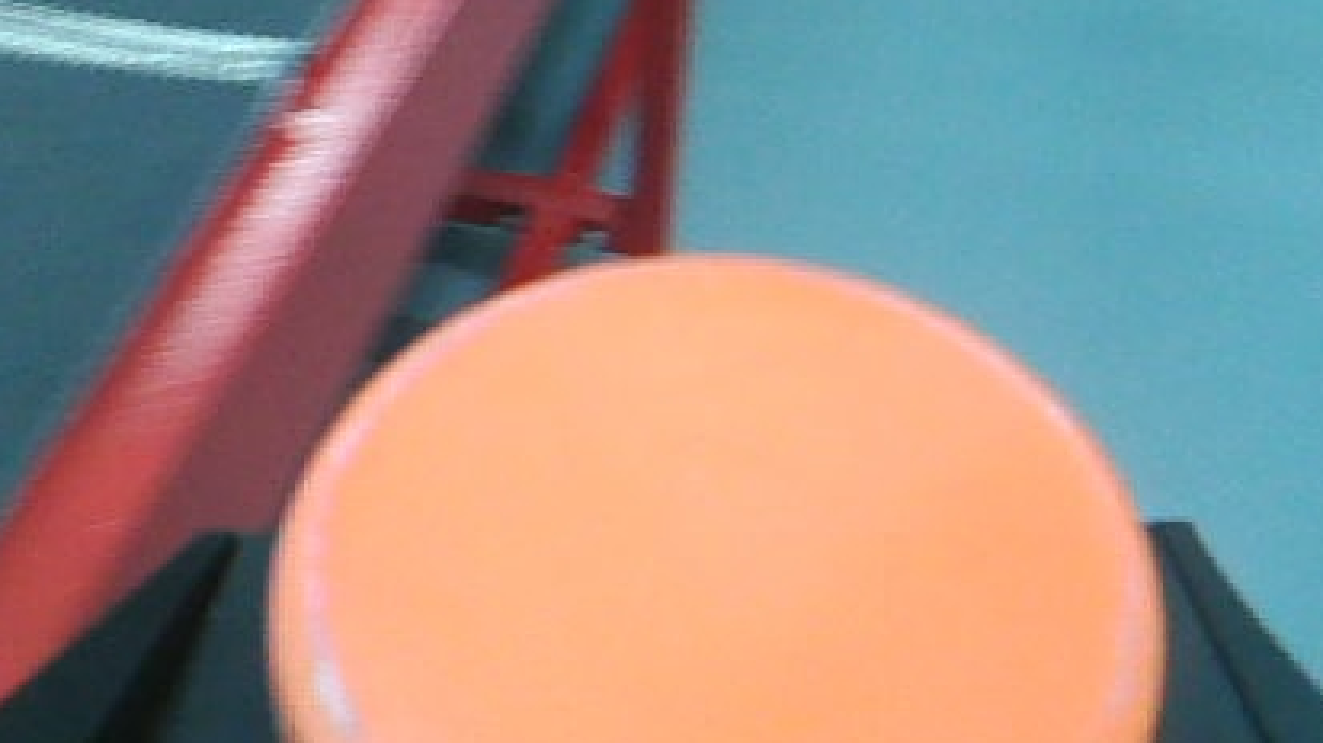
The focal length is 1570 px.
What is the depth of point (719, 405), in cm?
9.6
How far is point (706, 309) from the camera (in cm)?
10.1
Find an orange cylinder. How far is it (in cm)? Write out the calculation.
Location: (715, 603)
Edges: (273, 637), (1158, 637)
Size in pixels = 1158 − 273 = 885 px
Real size ≈ 4.7 cm
Distance from the camera = focal length × real size ÷ size in pixels = 1570 × 4.7 ÷ 885 = 8.3 cm
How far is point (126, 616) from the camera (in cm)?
10.4
